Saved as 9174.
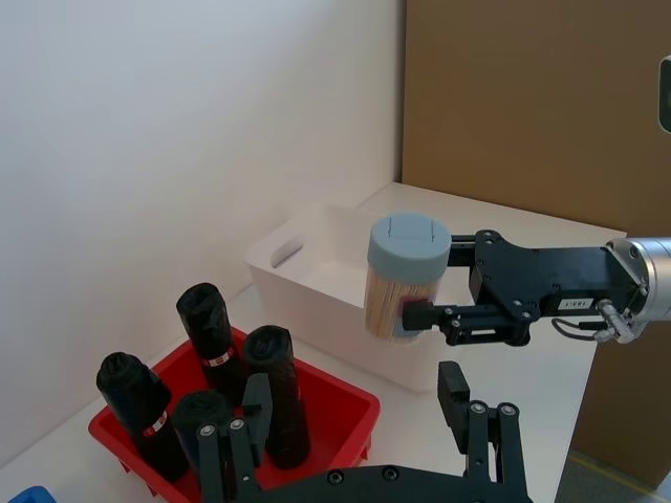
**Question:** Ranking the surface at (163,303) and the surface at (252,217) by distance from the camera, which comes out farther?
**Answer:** surface at (252,217)

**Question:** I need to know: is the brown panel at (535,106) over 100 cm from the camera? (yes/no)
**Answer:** No

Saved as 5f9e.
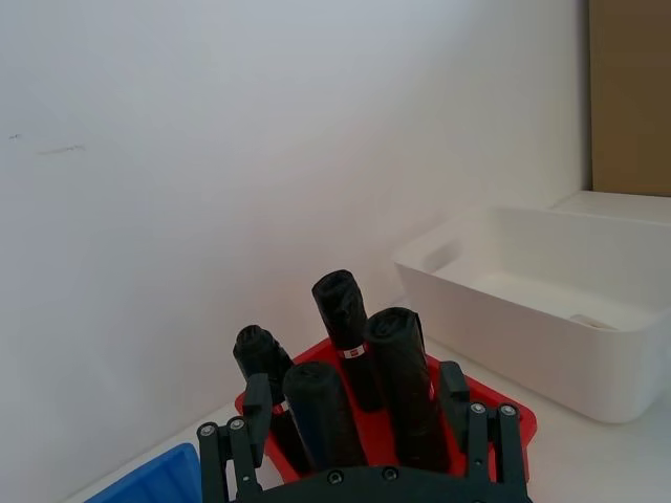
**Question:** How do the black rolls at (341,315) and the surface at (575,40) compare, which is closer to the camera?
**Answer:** black rolls at (341,315)

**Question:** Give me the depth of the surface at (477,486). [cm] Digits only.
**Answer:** 11.3

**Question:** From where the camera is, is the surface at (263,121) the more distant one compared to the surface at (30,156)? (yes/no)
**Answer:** Yes

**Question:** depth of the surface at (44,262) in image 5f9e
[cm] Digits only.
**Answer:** 40.0

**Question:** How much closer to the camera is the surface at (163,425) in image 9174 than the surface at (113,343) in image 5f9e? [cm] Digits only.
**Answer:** 7.3

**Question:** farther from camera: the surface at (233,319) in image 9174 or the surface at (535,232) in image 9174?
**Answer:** surface at (535,232) in image 9174

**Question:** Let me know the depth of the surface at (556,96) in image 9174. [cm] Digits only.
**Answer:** 72.8

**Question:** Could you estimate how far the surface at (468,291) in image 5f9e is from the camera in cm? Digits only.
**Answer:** 42.1

